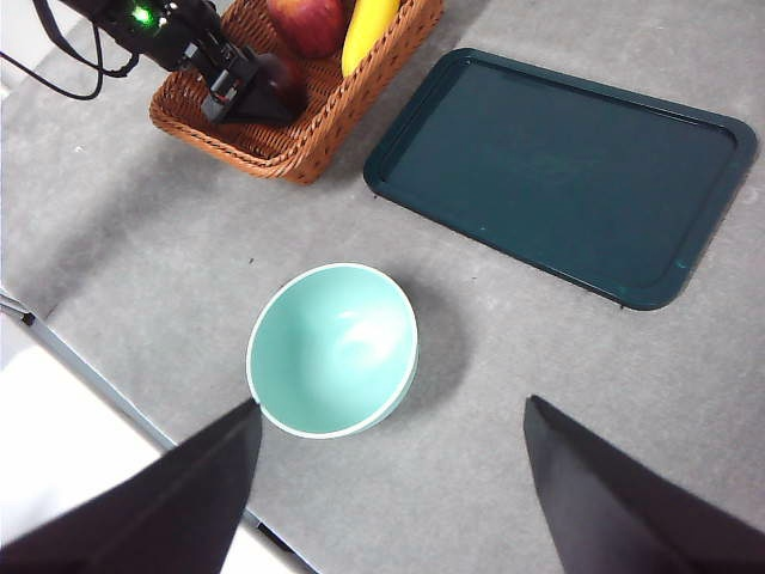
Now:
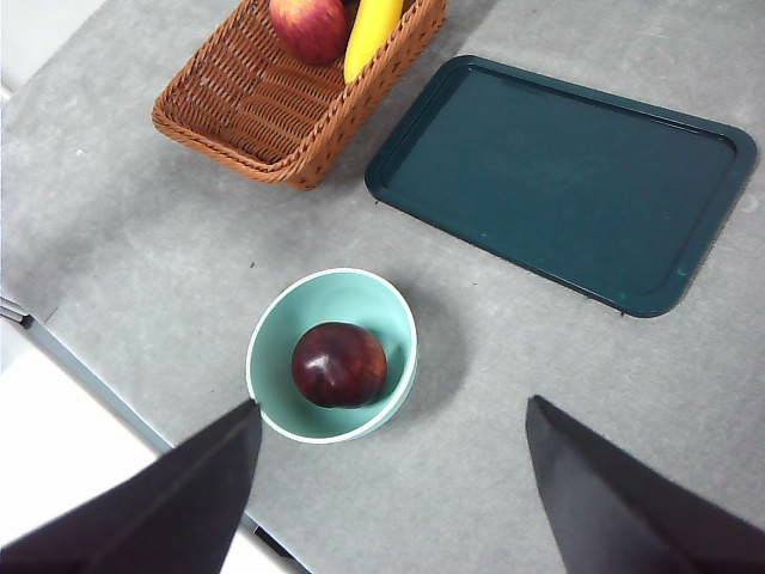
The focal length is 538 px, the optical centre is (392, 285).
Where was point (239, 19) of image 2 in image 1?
[237, 13]
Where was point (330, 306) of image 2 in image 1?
[329, 301]
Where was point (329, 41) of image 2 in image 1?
[327, 35]
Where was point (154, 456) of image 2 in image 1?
[155, 451]
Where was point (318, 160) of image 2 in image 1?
[316, 155]
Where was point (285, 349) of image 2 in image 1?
[284, 345]
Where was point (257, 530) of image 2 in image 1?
[259, 525]
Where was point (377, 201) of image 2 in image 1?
[375, 195]
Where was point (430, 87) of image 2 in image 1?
[429, 81]
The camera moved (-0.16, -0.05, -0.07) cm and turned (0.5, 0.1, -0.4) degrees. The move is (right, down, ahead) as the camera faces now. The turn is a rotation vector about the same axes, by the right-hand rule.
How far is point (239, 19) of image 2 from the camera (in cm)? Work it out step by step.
Match in image 1: (237, 13)
Lens distortion: small
Without the rotation = (237, 13) rotated by (-0.5, -0.1, 0.4) degrees = (239, 18)
Shift in y = 18 − 19 = -1 px, too small to triangulate
Estimated depth ≈ 53.2 cm
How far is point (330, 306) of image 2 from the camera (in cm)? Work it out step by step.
Match in image 1: (329, 301)
Lens distortion: small
Without the rotation = (329, 301) rotated by (-0.5, -0.1, 0.4) degrees = (328, 305)
Shift in x = 328 − 330 = -2 px, too small to triangulate
Estimated depth ≈ 40.4 cm
